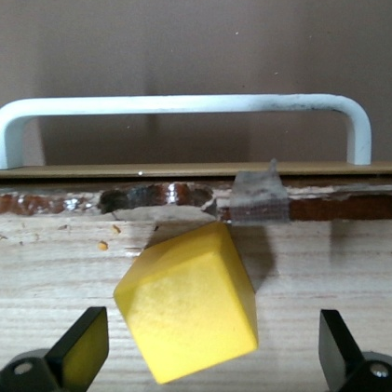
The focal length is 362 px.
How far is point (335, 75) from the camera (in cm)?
29.1
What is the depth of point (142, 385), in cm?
22.0
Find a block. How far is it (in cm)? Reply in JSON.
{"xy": [187, 303], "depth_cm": 15.2}
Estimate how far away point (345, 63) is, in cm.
28.9
